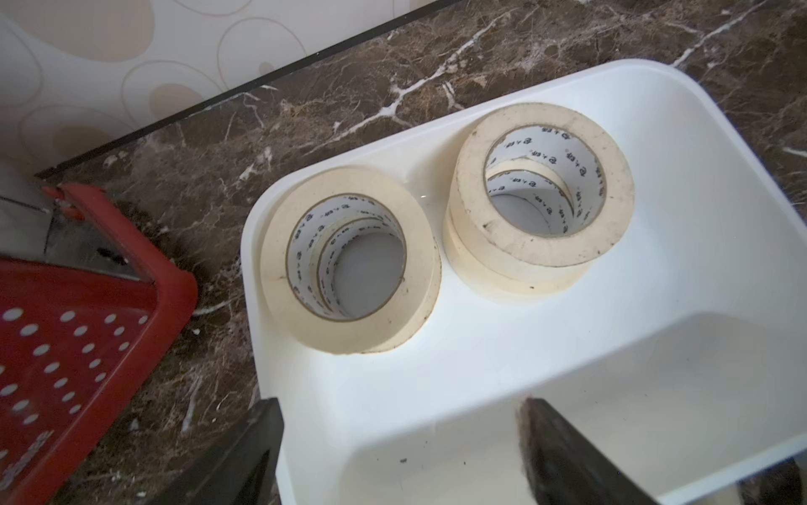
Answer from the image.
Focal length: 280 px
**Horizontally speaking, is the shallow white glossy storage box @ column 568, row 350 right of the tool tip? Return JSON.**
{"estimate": true}

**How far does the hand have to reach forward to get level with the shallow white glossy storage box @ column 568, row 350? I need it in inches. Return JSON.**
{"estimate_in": 4.4}

